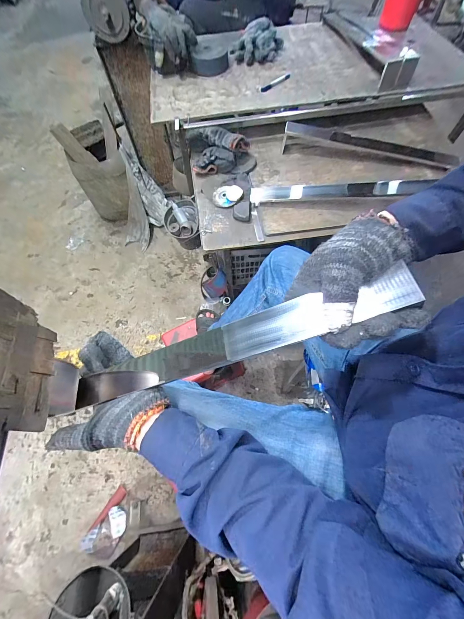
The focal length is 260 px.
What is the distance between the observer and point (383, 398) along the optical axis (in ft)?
0.994

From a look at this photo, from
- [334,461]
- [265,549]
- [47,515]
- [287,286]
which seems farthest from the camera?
[47,515]

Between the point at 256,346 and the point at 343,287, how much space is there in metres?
0.115

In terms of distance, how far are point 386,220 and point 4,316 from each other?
393 millimetres

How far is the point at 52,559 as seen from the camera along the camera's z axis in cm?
93.3

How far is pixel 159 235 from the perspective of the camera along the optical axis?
1573 millimetres

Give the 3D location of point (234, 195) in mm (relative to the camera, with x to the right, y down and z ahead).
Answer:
(7, -347, 786)

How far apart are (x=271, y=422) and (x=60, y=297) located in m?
1.438

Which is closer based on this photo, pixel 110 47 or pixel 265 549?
pixel 265 549

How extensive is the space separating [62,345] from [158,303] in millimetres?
515

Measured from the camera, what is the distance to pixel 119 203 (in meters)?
1.487

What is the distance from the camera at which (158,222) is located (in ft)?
5.020

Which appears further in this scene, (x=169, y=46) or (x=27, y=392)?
(x=169, y=46)

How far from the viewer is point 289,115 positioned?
0.840 meters

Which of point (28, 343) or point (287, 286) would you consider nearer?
point (28, 343)

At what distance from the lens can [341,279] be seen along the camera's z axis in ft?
0.814

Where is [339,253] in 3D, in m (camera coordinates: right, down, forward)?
(0.105, -0.055, 0.252)

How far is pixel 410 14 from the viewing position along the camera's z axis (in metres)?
1.011

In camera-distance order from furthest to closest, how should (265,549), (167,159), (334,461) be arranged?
1. (167,159)
2. (334,461)
3. (265,549)

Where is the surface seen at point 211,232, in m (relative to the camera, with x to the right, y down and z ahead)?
(-0.060, -0.224, 0.754)

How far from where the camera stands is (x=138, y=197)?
55.97 inches

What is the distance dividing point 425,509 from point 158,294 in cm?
133.7

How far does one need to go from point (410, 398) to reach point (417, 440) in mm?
60
